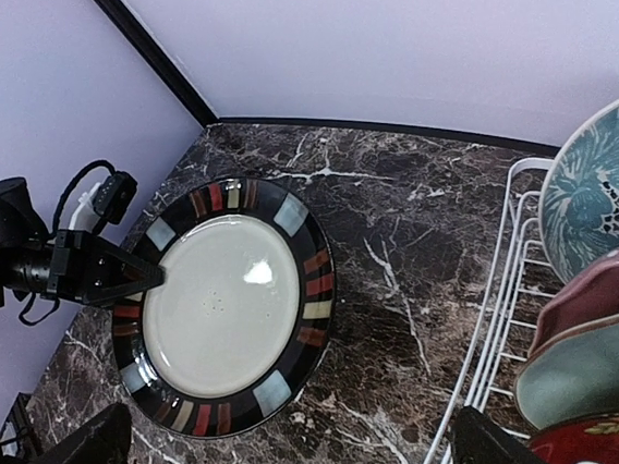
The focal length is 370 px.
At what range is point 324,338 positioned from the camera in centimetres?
24.1

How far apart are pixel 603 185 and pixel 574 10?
7.28 inches

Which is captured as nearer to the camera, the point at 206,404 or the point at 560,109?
the point at 206,404

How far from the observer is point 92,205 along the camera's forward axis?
34.2 cm

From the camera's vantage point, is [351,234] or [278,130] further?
[278,130]

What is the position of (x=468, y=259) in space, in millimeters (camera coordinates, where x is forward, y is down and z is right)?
(351, 27, 159)

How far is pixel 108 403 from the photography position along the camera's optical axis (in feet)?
1.444

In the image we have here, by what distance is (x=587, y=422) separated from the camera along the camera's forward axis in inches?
5.39

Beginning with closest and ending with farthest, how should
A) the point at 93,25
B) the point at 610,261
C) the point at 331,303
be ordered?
1. the point at 610,261
2. the point at 331,303
3. the point at 93,25

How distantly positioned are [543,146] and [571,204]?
0.212 meters

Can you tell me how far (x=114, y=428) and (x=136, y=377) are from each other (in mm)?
243

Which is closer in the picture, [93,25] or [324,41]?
[324,41]

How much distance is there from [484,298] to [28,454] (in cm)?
73.0

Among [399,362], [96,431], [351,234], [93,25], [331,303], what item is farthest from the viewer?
[93,25]

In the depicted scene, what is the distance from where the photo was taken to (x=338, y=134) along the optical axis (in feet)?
1.773

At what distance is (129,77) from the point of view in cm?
62.9

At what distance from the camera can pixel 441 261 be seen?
1.189 feet

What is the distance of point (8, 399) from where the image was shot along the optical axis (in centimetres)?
52.6

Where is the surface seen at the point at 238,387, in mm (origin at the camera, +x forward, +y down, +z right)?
(255, 114, -52)

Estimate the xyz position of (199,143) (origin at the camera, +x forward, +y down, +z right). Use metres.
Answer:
(0.714, -0.179, -0.218)

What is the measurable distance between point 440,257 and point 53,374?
0.659 m

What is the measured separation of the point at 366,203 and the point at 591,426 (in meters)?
0.342

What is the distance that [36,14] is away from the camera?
451 millimetres
